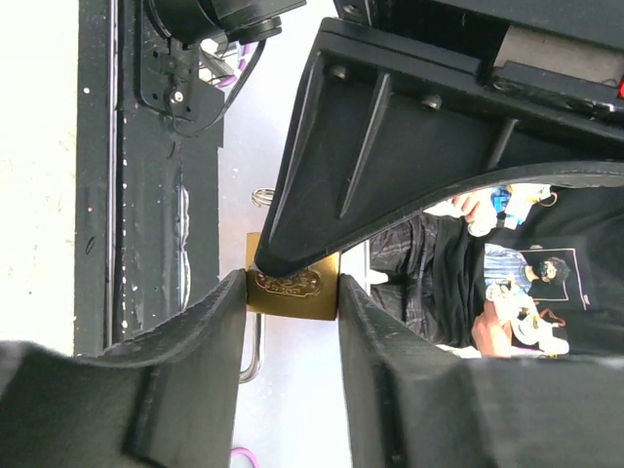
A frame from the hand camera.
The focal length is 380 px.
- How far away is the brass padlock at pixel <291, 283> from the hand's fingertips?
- I'd put it at 0.012 metres.
